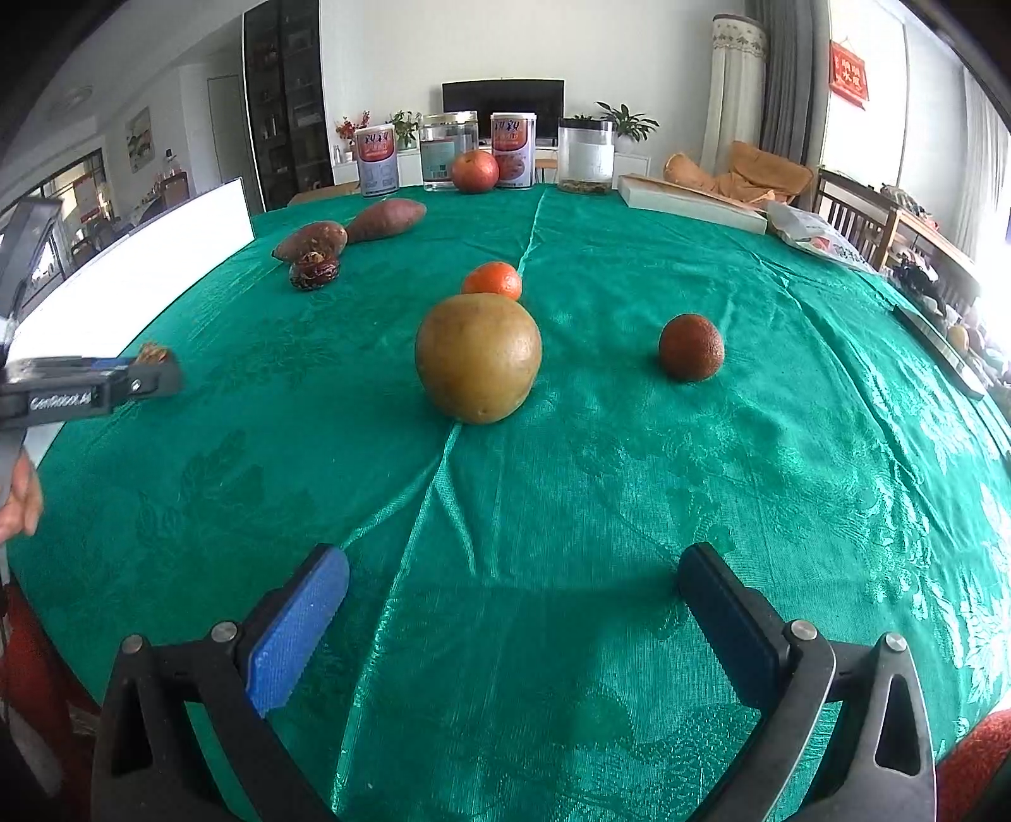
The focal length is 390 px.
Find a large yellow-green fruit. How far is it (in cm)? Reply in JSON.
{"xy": [478, 356], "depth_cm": 12.4}
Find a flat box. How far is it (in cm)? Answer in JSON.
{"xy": [688, 202], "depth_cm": 40.2}
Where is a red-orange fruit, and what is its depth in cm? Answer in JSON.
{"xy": [474, 170], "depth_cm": 42.4}
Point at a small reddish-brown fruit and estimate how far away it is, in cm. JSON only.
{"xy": [690, 346], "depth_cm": 15.7}
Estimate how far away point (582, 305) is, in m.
0.22
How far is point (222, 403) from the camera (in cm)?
16.5
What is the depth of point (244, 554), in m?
0.11
